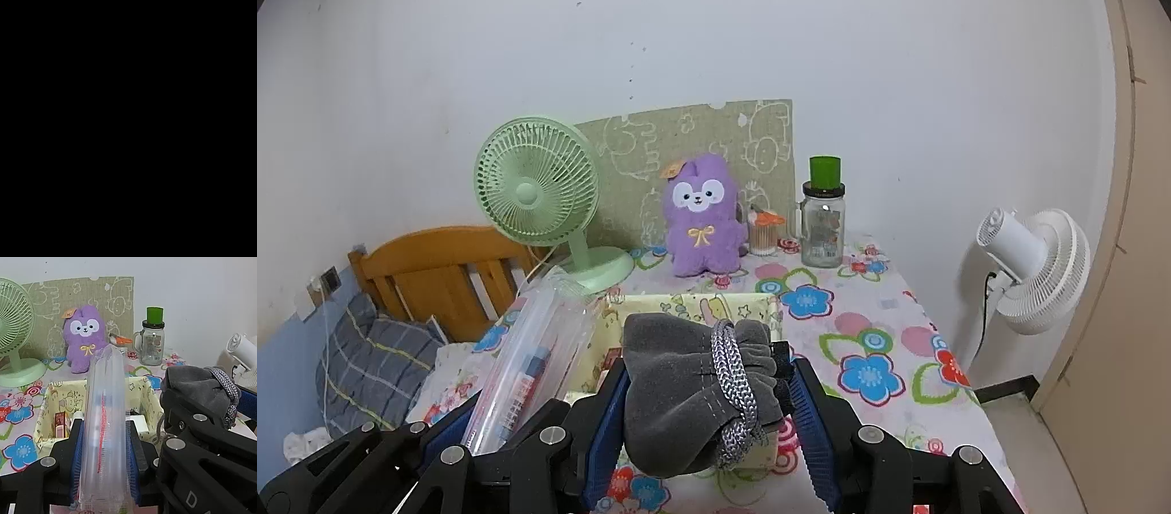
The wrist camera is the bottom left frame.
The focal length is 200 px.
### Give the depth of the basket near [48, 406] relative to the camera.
about 12.6 inches

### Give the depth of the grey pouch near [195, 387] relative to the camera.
about 4.8 inches

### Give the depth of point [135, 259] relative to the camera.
about 22.8 inches

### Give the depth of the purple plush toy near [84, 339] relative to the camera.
about 22.4 inches

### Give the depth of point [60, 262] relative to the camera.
about 20.5 inches

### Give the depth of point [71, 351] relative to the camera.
about 22.6 inches

